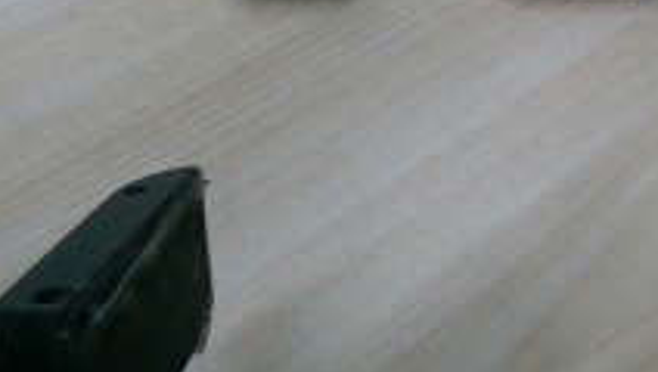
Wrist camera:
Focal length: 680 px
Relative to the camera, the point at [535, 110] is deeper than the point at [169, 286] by 57 mm.
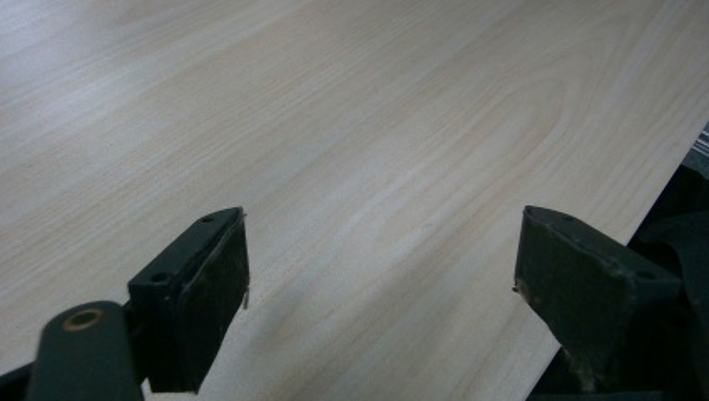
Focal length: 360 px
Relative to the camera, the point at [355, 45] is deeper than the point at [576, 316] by 114 mm.
